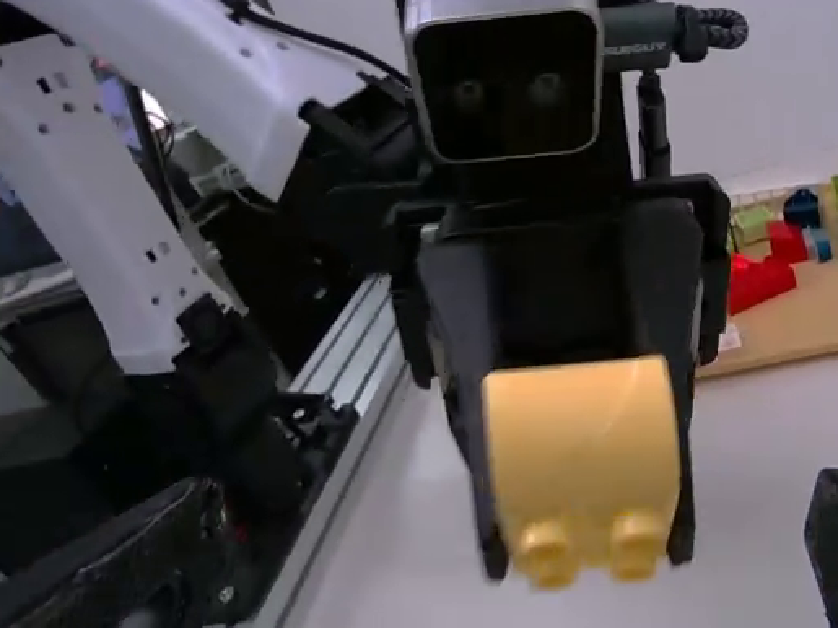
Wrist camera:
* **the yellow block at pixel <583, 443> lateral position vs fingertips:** Right: 1.2 cm
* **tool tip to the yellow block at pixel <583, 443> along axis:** 1.9 cm
